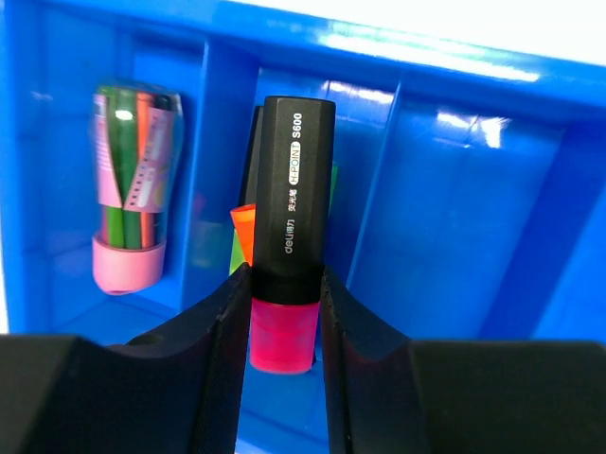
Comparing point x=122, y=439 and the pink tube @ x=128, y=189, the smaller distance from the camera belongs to point x=122, y=439.
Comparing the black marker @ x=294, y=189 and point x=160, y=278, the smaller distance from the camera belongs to the black marker @ x=294, y=189.
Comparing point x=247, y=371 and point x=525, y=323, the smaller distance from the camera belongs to point x=247, y=371.
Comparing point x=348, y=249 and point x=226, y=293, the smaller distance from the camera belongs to point x=226, y=293.
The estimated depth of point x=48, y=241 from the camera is 0.201 metres.
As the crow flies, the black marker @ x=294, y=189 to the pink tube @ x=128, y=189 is 0.123 metres.
